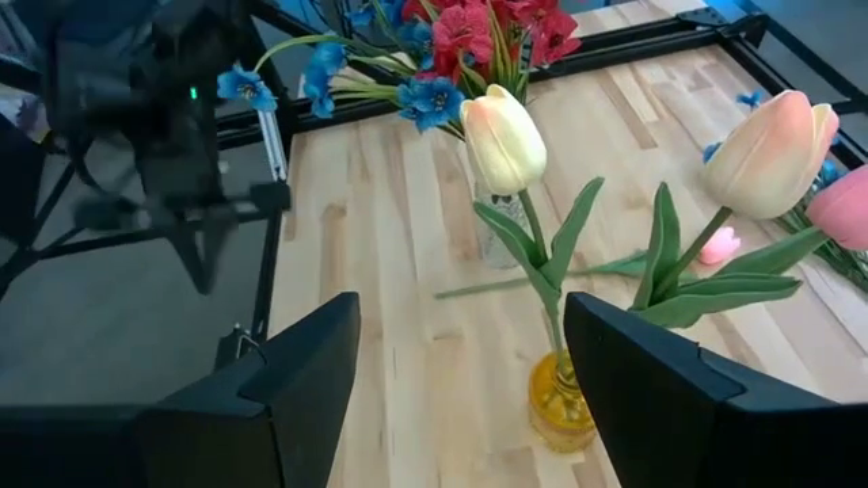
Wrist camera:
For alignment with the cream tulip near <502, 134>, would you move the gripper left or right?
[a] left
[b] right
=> [b] right
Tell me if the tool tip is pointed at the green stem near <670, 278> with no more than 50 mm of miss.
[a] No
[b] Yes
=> [a] No
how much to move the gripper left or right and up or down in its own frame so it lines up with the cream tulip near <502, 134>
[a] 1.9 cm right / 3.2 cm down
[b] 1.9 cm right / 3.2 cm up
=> [b] 1.9 cm right / 3.2 cm up
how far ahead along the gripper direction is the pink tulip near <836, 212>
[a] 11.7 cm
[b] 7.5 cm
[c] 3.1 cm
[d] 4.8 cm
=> [b] 7.5 cm
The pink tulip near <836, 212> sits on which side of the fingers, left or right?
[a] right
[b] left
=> [a] right
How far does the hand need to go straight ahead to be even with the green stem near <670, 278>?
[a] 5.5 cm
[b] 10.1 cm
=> [b] 10.1 cm
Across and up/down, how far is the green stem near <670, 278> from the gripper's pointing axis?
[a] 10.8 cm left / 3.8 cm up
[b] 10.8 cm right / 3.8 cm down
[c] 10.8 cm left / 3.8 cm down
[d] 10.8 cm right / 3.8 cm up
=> [b] 10.8 cm right / 3.8 cm down
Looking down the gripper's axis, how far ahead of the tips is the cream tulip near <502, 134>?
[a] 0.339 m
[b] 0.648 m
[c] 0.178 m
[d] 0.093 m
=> [d] 0.093 m
